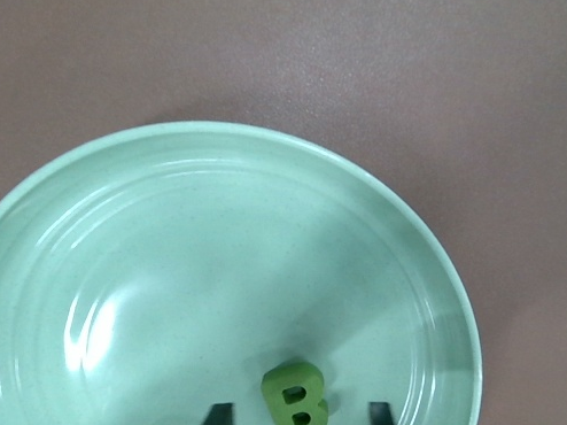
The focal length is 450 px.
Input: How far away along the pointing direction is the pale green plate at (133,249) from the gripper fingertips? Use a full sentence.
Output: The approach-axis offset between the TCP and the pale green plate at (133,249) is 14mm.
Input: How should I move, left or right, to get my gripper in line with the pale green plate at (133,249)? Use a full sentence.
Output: Measured against the claw, the pale green plate at (133,249) lies left.
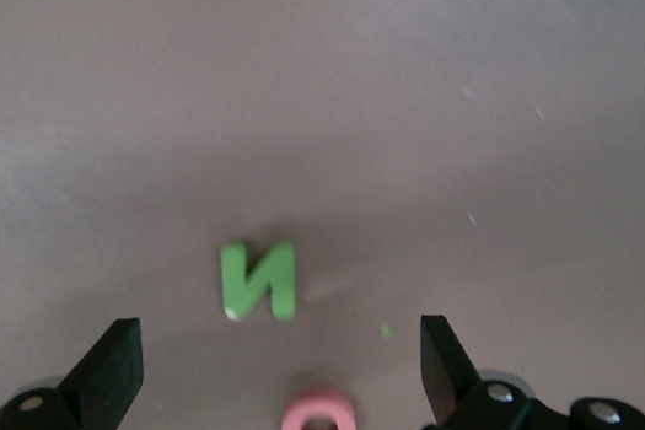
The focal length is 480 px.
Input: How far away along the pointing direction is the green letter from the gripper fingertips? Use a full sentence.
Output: The approach-axis offset between the TCP and the green letter is 38mm.
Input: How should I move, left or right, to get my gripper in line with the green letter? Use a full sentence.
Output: Measured against the claw, the green letter lies left.
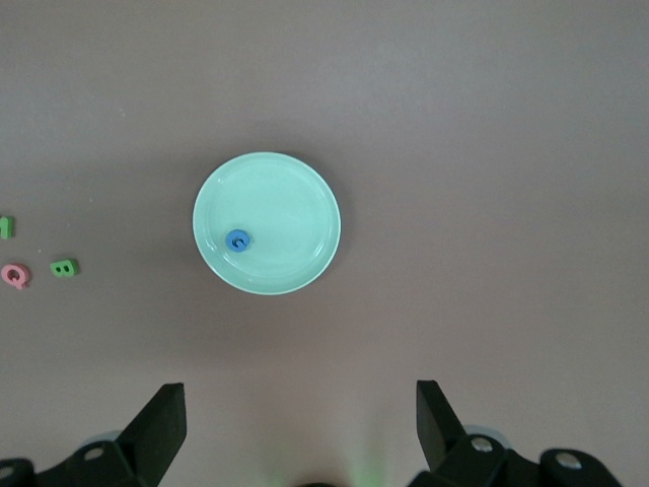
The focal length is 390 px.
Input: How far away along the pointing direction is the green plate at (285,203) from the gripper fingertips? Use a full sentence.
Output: The approach-axis offset between the TCP and the green plate at (285,203) is 387mm.
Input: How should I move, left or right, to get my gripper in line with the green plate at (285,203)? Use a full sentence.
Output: Measured against the claw, the green plate at (285,203) lies left.
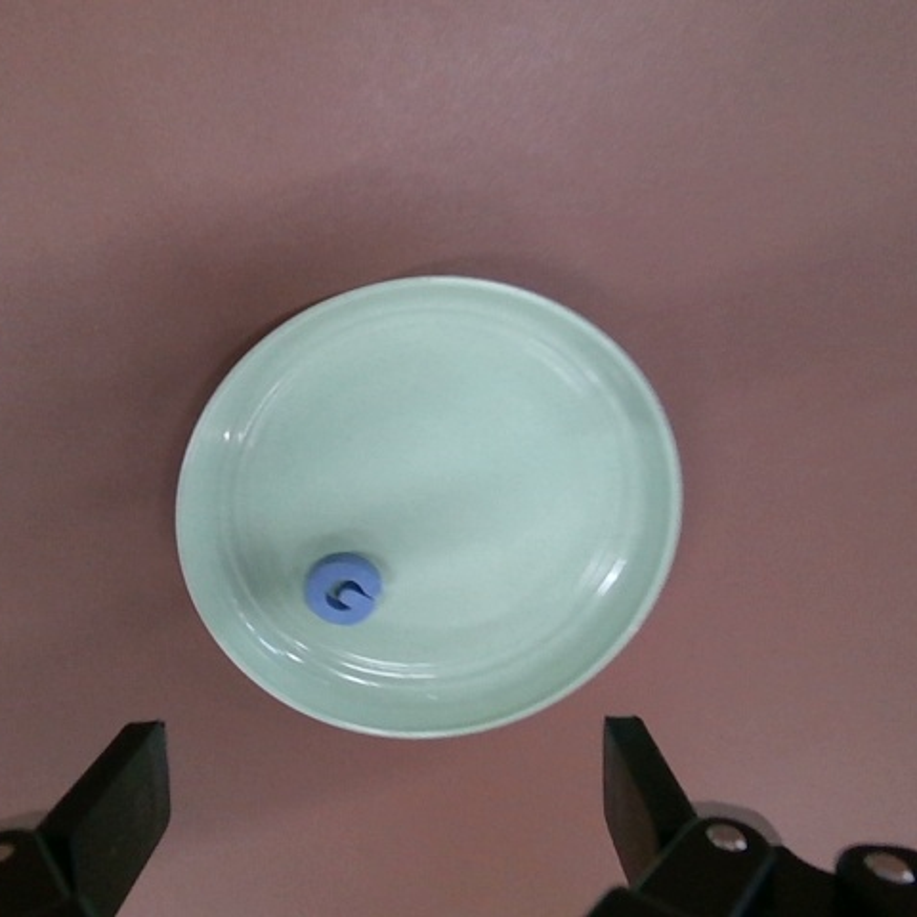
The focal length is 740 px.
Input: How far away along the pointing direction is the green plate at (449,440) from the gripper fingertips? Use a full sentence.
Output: The approach-axis offset between the TCP and the green plate is 143mm.
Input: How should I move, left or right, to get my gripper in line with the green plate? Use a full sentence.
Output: Measured against the claw, the green plate lies right.
